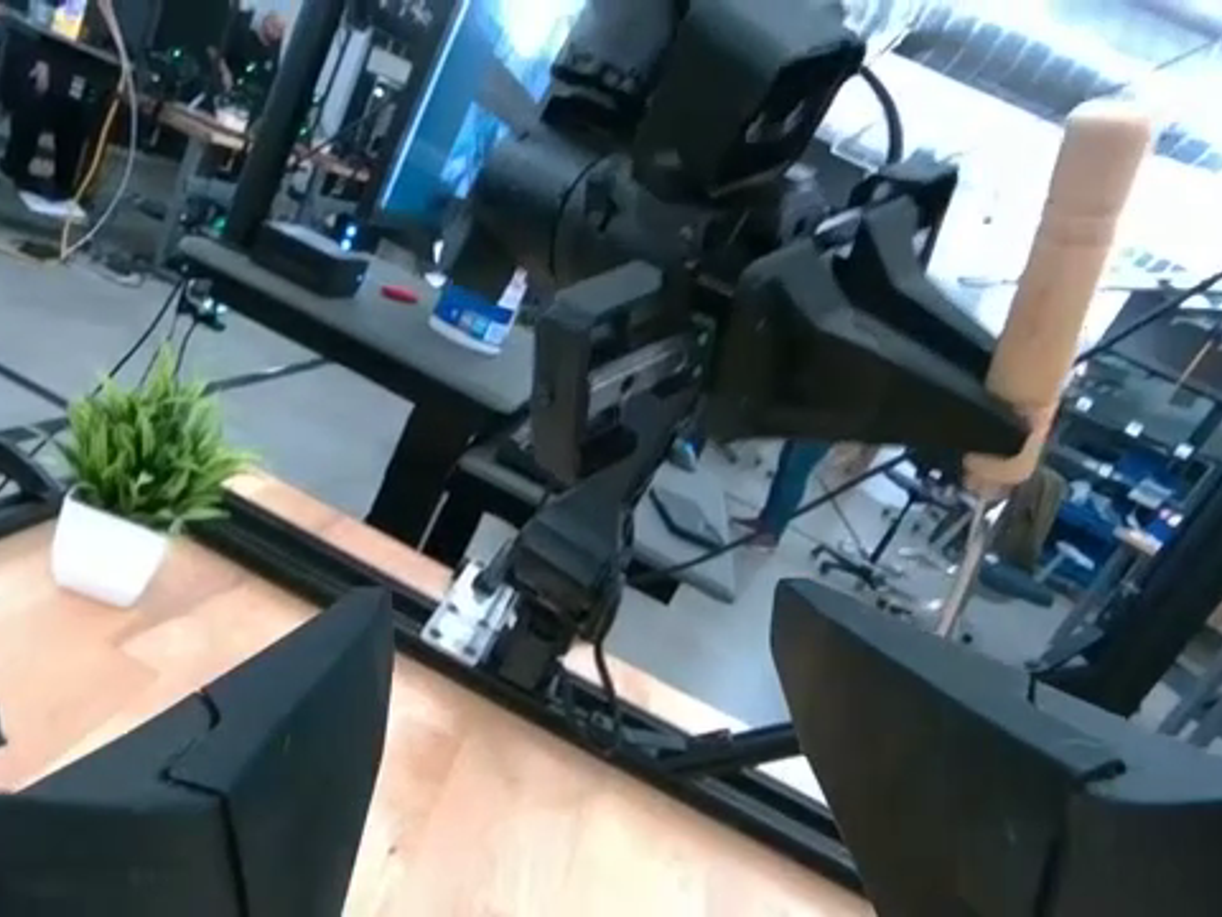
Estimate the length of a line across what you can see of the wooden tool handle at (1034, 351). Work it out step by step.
Actual size ≈ 9.4 cm
Edges: (988, 490), (1118, 101)
Size in pixels = √((1118 − 988)² + (490 − 101)²) = 410 px
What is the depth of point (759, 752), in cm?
61.0
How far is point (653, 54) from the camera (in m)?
0.285
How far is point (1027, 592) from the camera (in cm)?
423.2
